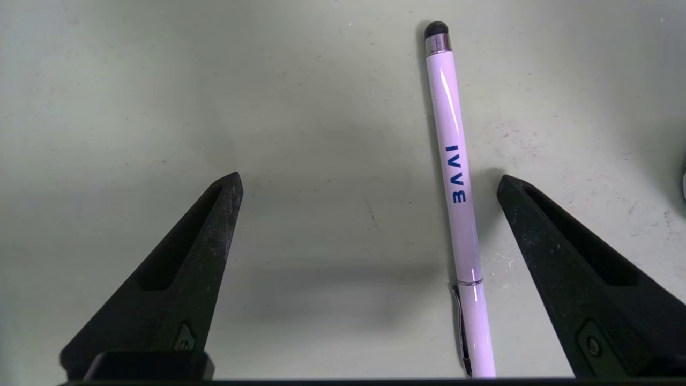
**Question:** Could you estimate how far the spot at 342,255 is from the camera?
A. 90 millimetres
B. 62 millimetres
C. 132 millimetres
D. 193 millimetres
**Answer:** C

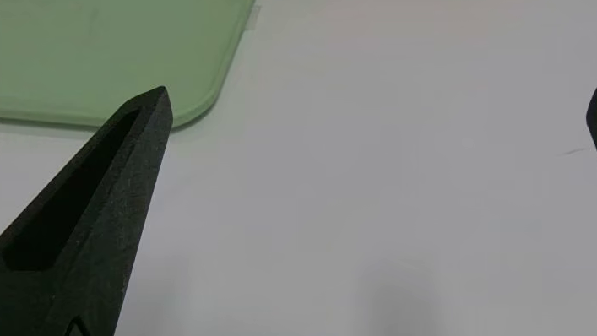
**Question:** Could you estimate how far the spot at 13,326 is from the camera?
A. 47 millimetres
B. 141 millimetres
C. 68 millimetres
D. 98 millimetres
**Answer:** C

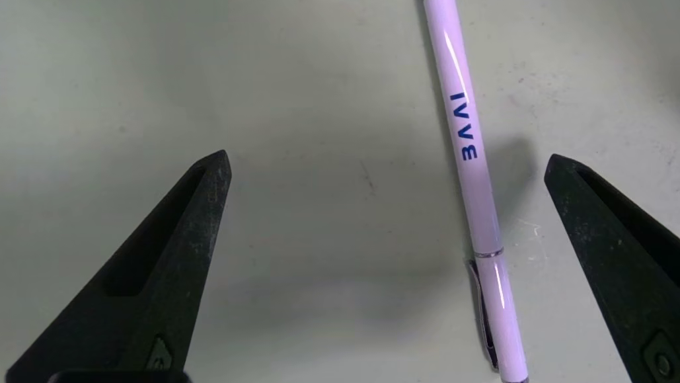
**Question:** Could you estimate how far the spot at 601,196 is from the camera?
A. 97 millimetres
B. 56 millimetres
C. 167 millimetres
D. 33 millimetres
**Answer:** A

